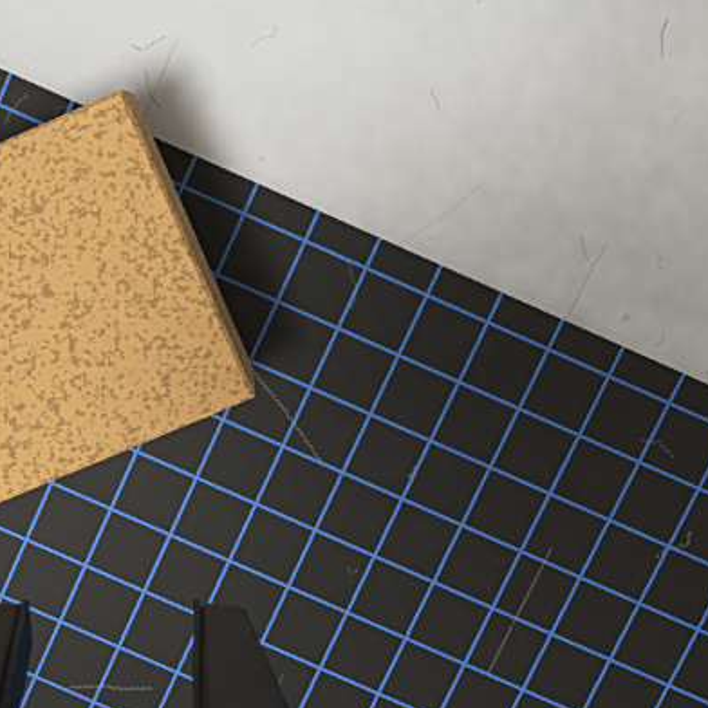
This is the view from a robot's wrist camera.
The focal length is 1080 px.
Q: Is the target, the box seen at (35, 307), left or right of where the fingers are?
A: left
Q: Range to the box seen at (35, 307)? Round it.
A: 20 cm, roughly.
